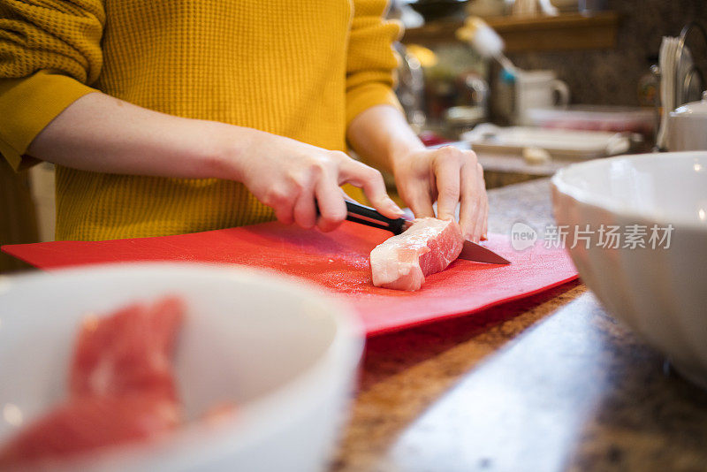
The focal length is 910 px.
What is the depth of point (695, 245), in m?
0.575
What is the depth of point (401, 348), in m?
0.682
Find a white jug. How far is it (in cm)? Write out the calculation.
Position in the image: (537, 93)
Edge pixels: (514, 103), (564, 82)
Span in pixels = sqrt((564 - 514)**2 + (103 - 82)**2) = 54 px
Physical span ~ 12.3 cm
Depth = focal length * physical span / span in pixels = 910 * 12.3 / 54 = 207.3 cm
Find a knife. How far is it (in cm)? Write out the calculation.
Position in the image: (404, 224)
Edge pixels: (347, 209), (508, 263)
Span in pixels = sqrt((508 - 347)**2 + (263 - 209)**2) = 170 px
Physical span ~ 16.7 cm
Depth = focal length * physical span / span in pixels = 910 * 16.7 / 170 = 89.4 cm
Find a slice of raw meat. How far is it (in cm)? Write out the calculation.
Position in the image: (128, 351)
Edge pixels: (70, 384), (183, 315)
Span in pixels = sqrt((183 - 70)**2 + (384 - 315)**2) = 132 px
Physical span ~ 8.1 cm
Depth = focal length * physical span / span in pixels = 910 * 8.1 / 132 = 55.8 cm
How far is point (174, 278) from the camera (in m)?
0.574
